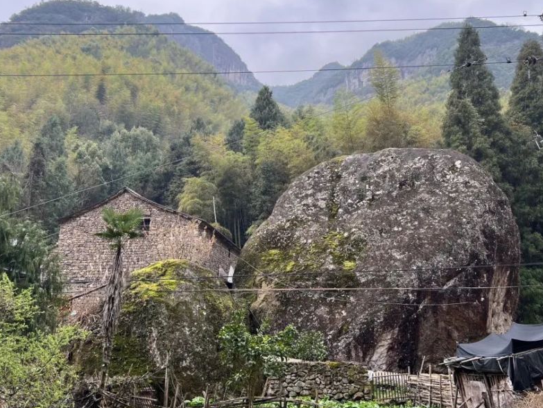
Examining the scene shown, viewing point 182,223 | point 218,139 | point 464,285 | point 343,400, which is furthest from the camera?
point 218,139

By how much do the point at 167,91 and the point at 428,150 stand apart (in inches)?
1823

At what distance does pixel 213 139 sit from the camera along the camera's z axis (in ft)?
112

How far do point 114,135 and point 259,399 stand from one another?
137 ft

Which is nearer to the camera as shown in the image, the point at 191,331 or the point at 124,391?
the point at 124,391

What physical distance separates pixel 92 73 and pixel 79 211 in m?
42.9

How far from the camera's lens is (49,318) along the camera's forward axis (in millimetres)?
15438

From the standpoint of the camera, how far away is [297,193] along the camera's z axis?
68.2ft

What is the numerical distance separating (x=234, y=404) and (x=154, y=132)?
164 ft

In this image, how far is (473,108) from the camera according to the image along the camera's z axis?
26.6 m

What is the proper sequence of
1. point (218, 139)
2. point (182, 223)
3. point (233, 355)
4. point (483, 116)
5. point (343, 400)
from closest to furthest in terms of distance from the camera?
point (233, 355)
point (343, 400)
point (182, 223)
point (483, 116)
point (218, 139)

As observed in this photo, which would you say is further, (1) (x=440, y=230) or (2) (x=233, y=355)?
(1) (x=440, y=230)

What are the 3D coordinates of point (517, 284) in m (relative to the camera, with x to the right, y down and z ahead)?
(8.51, 2.79, 18.91)

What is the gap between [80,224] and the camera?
23275mm

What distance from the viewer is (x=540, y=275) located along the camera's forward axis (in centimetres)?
2423

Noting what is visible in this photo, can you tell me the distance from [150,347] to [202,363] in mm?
1341

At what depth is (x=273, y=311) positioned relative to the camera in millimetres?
17233

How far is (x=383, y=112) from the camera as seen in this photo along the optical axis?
2742 centimetres

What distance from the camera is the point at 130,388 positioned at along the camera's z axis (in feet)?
33.4

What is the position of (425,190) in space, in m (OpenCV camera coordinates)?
(5.40, -0.48, 19.13)

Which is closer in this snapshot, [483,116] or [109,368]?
[109,368]

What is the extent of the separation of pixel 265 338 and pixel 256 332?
7.50 metres

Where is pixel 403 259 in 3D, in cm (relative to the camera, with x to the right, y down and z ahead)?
(422, 175, 1742)
